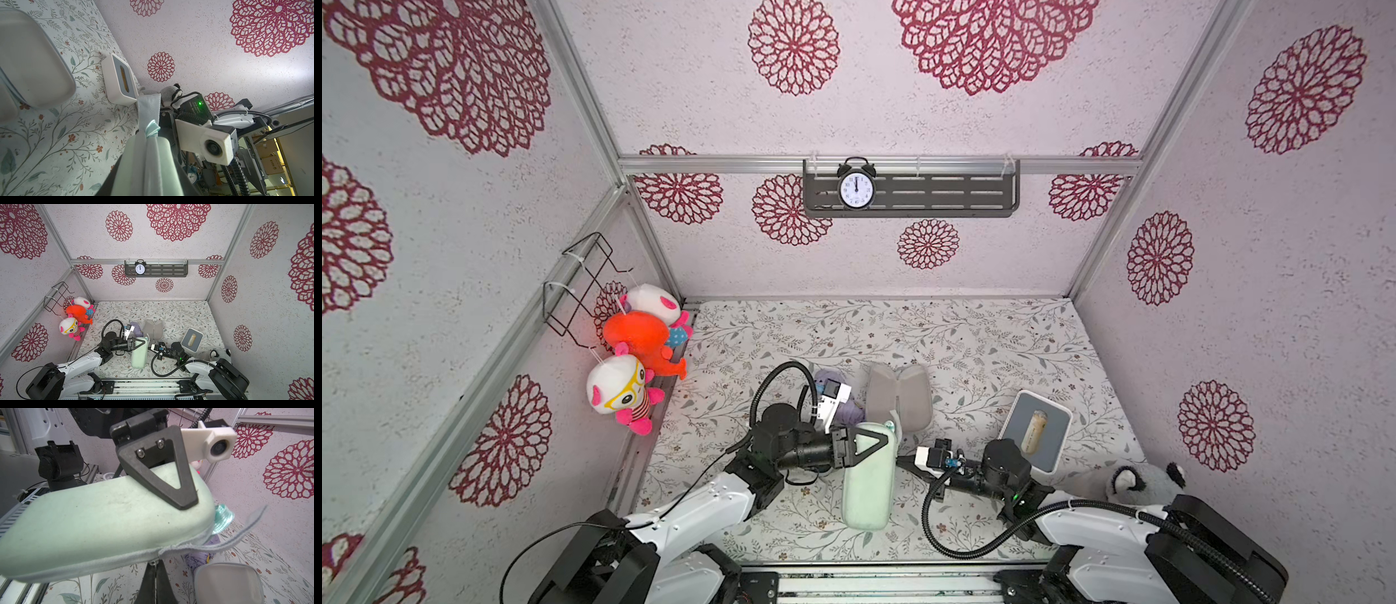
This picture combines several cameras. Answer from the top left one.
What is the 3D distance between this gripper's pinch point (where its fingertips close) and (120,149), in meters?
0.28

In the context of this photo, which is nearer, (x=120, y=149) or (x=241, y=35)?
(x=120, y=149)

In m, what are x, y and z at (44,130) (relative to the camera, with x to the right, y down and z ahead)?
(-0.187, 0.055, 0.195)

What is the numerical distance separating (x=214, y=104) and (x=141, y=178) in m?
0.73

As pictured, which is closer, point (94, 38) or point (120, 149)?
point (120, 149)

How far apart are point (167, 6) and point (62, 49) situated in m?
0.54

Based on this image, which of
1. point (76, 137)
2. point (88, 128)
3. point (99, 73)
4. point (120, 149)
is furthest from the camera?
point (99, 73)

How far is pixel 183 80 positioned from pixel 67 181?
62.9cm

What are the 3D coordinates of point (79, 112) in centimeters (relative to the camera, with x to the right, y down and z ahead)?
(-17.0, 3.4, 26.6)

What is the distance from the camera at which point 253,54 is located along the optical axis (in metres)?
0.56

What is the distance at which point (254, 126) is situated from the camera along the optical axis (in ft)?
1.14

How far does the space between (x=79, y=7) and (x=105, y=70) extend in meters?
0.30

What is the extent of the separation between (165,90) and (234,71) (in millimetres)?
410

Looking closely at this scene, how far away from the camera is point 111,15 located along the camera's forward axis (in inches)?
25.23

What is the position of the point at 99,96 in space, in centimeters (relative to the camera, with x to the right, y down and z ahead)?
(-15.6, -0.1, 34.7)

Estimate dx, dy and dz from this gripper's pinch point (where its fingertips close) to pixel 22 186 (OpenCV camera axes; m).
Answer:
(-0.175, 0.066, 0.056)

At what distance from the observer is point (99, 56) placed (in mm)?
431

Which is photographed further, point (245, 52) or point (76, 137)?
point (245, 52)

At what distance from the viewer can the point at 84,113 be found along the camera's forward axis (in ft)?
0.91

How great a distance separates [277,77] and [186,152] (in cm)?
73.9

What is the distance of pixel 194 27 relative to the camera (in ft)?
1.87

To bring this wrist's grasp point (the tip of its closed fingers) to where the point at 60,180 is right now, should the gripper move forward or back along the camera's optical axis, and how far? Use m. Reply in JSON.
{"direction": "forward", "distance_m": 0.092}

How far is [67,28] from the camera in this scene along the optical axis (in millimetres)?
347

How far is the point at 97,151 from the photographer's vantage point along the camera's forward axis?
0.27 meters

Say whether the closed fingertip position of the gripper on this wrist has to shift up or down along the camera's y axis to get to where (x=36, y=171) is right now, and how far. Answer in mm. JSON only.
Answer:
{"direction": "down", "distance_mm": 57}

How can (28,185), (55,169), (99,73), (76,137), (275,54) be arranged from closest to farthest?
1. (28,185)
2. (55,169)
3. (76,137)
4. (99,73)
5. (275,54)

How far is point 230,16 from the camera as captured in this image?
52.8 centimetres
